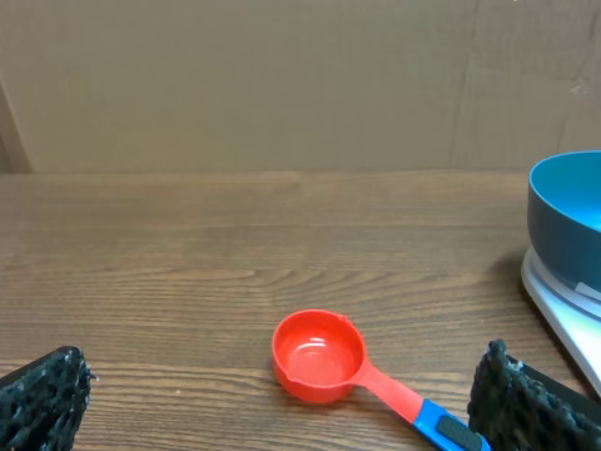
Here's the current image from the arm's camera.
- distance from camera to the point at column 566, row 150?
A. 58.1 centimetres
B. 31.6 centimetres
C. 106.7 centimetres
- A.
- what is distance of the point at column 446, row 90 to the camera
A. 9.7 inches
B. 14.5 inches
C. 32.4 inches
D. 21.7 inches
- D.
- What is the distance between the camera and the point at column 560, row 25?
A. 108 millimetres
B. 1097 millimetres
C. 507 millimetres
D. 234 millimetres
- C.
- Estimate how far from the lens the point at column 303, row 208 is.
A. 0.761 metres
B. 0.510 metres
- B.
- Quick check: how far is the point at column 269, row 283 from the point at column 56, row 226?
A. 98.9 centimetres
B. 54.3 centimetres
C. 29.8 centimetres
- C.
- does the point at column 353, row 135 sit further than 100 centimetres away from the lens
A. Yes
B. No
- B.
